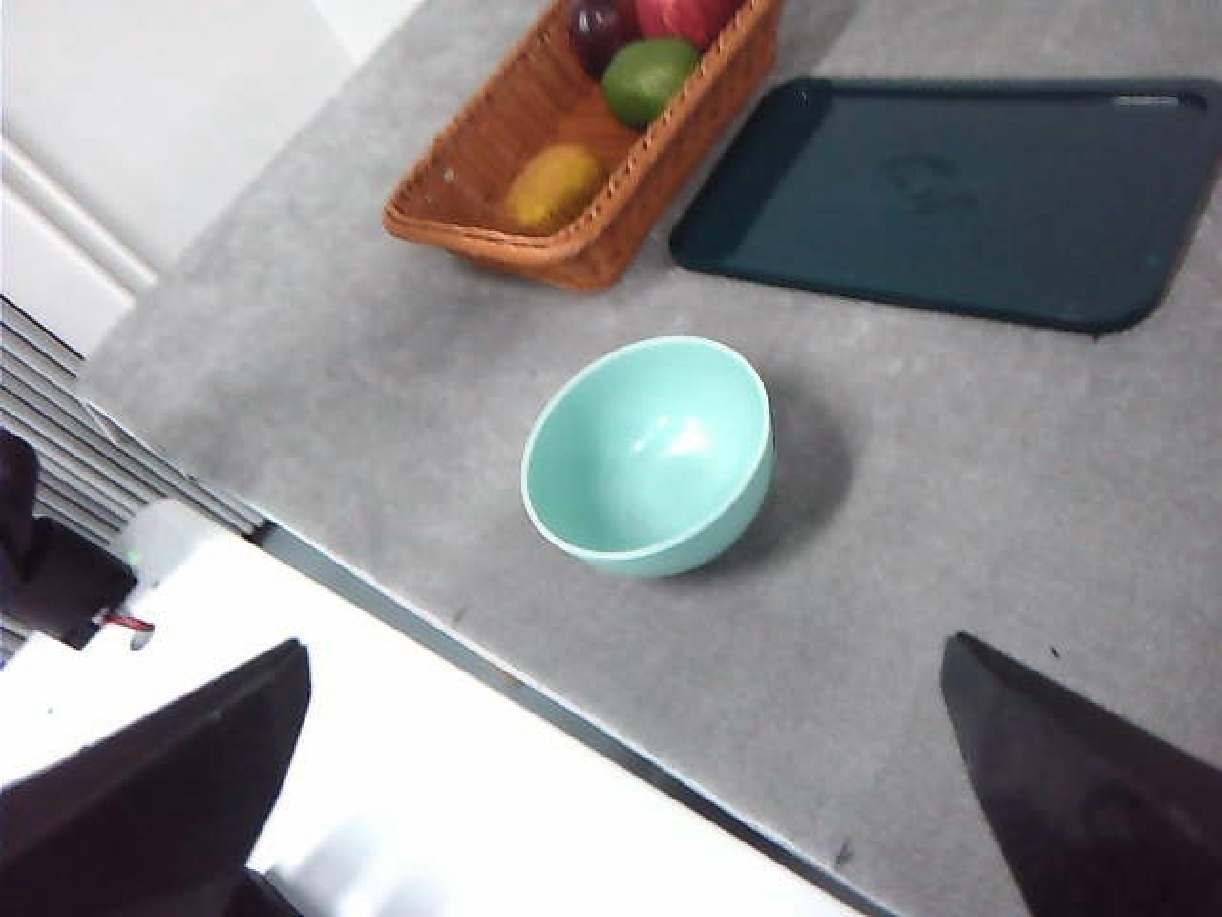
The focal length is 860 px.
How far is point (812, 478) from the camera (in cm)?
40.6
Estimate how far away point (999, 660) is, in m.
0.111
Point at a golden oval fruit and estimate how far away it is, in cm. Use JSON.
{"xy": [554, 184], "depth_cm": 53.0}
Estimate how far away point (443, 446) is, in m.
0.521
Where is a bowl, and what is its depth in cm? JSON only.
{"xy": [652, 451], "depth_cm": 43.8}
